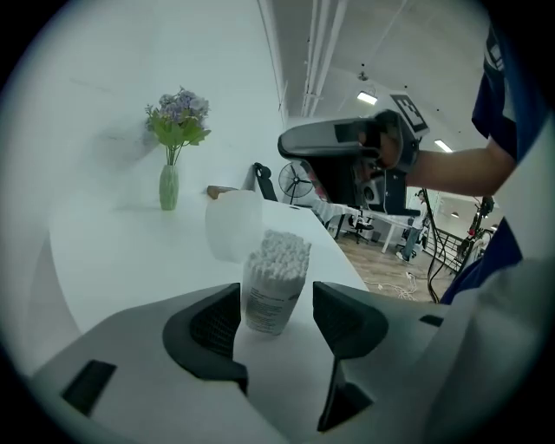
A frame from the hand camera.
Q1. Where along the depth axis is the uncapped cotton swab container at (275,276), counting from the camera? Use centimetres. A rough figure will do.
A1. ~7 cm

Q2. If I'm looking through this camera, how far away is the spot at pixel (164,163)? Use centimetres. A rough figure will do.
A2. ~36 cm

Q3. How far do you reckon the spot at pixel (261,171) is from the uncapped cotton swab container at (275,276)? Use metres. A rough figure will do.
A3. ~1.44 m

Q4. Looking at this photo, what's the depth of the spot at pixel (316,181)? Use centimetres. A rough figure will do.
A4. ~15 cm

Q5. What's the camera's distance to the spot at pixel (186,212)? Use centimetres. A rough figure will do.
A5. ~35 cm

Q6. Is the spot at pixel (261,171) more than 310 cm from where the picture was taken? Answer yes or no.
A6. no

